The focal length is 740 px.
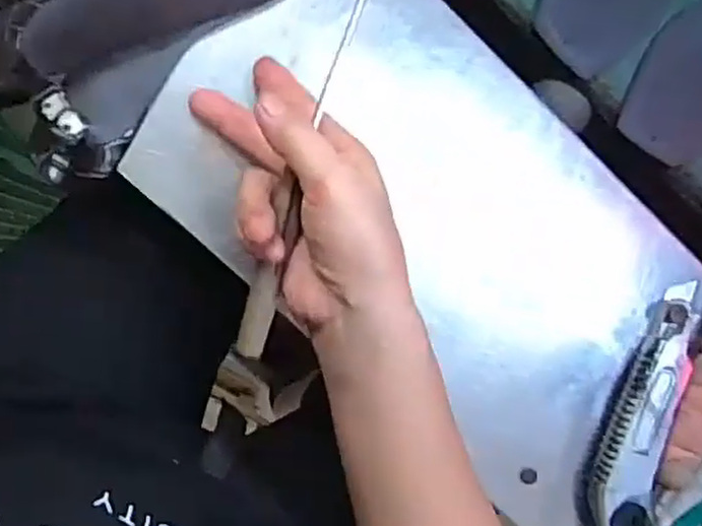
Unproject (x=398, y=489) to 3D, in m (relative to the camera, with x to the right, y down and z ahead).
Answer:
(0.022, 0.113, 0.363)

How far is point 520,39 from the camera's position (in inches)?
19.17

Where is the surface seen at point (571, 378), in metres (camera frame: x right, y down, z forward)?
(0.133, 0.073, 0.470)

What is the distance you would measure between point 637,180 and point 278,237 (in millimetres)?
255

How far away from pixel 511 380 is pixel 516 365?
0.010 metres

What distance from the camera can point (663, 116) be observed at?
49.3 centimetres

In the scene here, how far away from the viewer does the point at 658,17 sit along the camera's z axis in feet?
1.618

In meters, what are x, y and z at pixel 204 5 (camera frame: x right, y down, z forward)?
(-0.081, -0.137, 0.398)

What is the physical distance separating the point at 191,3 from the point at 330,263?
6.56 inches

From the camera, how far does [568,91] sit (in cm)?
48.9

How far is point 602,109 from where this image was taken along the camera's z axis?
48.6 cm

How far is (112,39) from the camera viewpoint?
37.8 centimetres

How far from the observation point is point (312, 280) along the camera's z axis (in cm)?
34.9

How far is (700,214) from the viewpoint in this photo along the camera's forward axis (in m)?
0.500

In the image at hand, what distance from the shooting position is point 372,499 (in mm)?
369

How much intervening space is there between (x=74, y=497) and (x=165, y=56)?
248 mm
